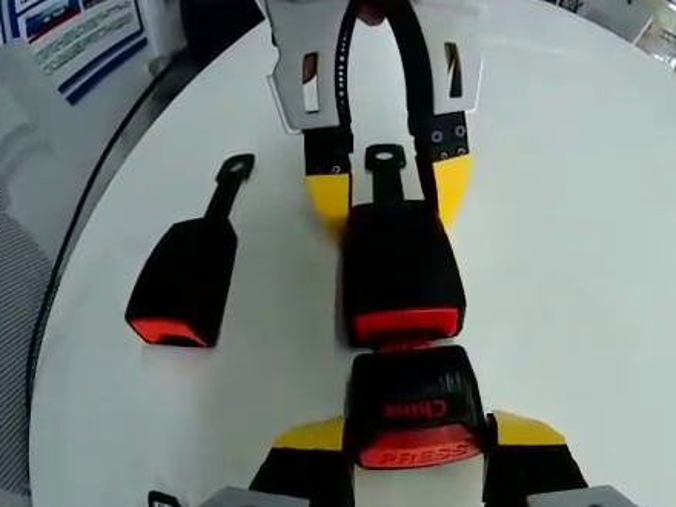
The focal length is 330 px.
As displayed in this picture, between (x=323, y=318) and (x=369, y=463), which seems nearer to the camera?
(x=369, y=463)

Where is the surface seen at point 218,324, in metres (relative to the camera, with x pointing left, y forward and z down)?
(0.064, 0.161, 0.036)

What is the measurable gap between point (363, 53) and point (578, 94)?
289mm

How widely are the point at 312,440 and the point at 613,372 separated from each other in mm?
151

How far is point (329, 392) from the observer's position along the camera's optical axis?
5.48 inches

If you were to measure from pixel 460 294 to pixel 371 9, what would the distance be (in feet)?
0.473

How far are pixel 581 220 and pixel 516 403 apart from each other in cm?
13.9

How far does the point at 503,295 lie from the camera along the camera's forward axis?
154mm

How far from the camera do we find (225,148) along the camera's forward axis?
28.4 cm

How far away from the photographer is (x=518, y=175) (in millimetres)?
206

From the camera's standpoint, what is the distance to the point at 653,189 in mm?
184

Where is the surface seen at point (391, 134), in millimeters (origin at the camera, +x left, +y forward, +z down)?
(-40, 250, -98)

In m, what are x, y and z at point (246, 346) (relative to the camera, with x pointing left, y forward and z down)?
(0.049, 0.160, 0.047)

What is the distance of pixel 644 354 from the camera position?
11.3 centimetres

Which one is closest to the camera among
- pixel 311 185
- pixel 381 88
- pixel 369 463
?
pixel 369 463

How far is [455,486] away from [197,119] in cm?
41.7

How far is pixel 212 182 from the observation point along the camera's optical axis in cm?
25.4

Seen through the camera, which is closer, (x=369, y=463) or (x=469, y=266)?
(x=369, y=463)

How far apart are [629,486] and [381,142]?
28.1 centimetres

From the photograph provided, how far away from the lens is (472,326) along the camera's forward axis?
0.482 ft

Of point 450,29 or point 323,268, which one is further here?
point 323,268

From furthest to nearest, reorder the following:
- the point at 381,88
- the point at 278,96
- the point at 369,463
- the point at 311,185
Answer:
1. the point at 381,88
2. the point at 311,185
3. the point at 278,96
4. the point at 369,463

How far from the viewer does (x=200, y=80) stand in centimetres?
45.1
